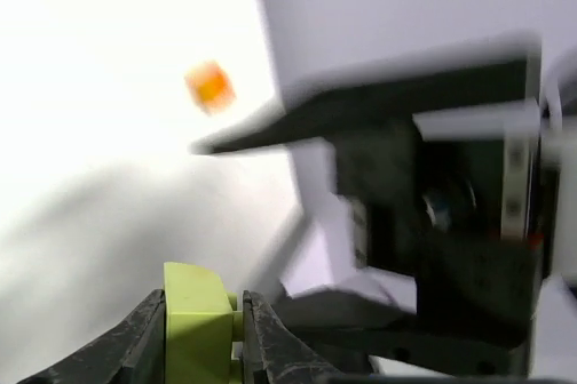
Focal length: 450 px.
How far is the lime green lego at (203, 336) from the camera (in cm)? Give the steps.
Physical size ≈ 2.0 cm
Endpoints: (167, 336), (240, 336)
Apparent size = 240 − 167 = 73 px
Distance = focal length × physical size / apparent size = 450 × 2.0 / 73 = 12.3 cm
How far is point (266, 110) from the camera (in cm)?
58.0
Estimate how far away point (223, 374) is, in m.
0.119
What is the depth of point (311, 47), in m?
0.618
